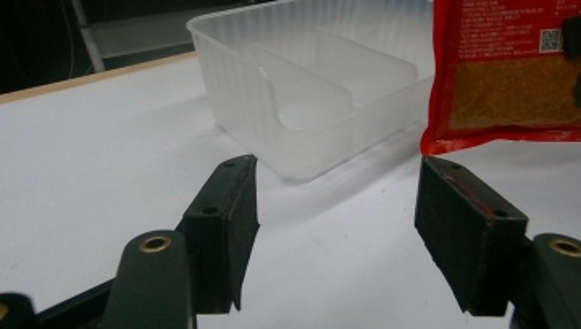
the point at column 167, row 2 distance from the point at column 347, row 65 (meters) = 1.597
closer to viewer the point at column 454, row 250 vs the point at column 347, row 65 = point at column 454, row 250
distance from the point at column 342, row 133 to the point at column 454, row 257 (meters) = 0.180
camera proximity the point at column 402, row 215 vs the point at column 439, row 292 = point at column 439, row 292
